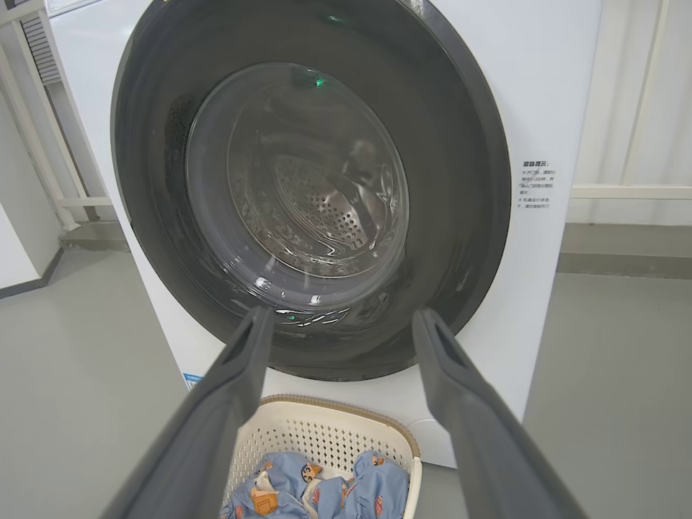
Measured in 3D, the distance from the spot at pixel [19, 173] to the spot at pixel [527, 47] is 70.1 inches.
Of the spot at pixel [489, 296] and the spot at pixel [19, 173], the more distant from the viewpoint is the spot at pixel [19, 173].
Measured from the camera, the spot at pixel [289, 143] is 16.4 inches away.
